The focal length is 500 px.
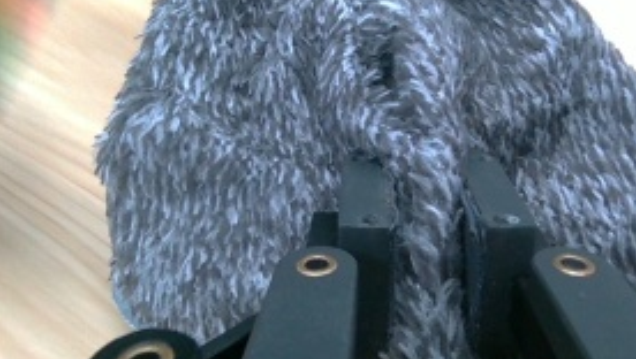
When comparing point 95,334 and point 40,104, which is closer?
point 95,334

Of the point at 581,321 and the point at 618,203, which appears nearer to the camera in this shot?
the point at 581,321

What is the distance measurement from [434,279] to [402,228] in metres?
0.010

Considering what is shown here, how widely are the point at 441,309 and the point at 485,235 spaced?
0.055ft

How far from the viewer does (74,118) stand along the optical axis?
0.745ft

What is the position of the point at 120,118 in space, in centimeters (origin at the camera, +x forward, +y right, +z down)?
(12.3, -4.6, -1.5)

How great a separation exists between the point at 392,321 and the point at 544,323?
0.025 meters

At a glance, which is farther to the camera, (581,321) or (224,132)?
(224,132)

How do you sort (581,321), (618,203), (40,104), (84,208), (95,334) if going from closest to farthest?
(581,321) → (618,203) → (95,334) → (84,208) → (40,104)

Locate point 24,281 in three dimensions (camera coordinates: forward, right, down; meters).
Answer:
(0.181, -0.097, 0.034)

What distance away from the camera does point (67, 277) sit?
0.178 metres

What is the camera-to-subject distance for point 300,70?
11.9 centimetres

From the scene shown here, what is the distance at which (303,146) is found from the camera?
4.37 inches

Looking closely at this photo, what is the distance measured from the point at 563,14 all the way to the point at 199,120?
0.089 m

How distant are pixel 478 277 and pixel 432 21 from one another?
6.6 centimetres

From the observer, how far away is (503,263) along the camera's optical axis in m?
0.074

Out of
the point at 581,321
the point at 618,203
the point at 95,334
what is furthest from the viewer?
the point at 95,334

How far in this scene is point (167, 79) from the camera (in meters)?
0.124

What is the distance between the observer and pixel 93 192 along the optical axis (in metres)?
0.199

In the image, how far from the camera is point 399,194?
3.51 inches

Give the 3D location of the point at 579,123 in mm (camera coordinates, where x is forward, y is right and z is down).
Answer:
(112, 62, -13)

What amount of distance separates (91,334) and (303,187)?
0.323 ft

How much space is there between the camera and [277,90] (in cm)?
11.9
